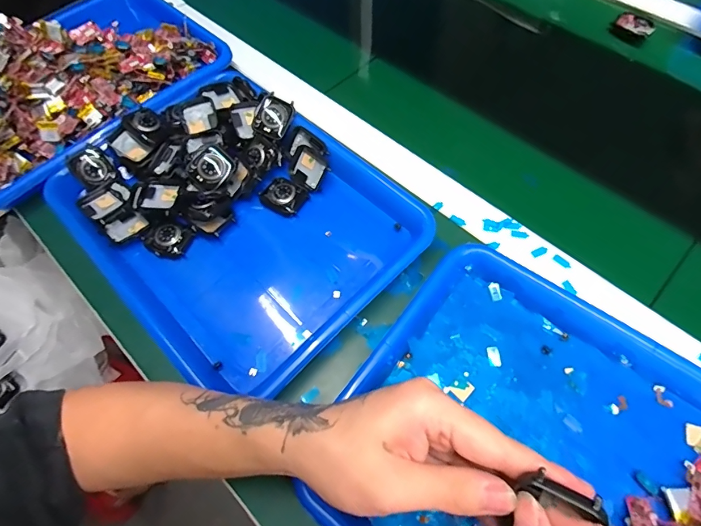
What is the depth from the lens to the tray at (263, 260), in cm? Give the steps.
Opposite edges: (56, 173), (275, 397)
Physical size parallel to the image plane ≈ 31.0 cm
Size in the image = √((275 - 56)² + (397 - 173)²) = 313 px
Focal length ≈ 410 px
Distance from the camera = focal length × physical size / size in the image = 410 × 31.0 / 313 = 40.6 cm
